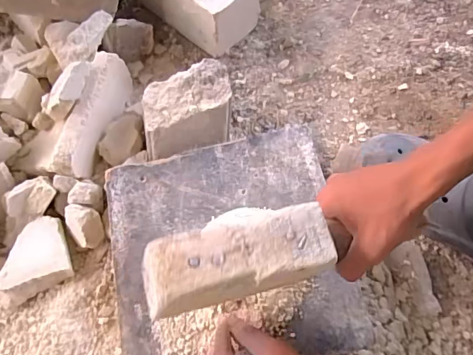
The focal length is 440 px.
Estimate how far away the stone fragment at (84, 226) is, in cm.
49.7
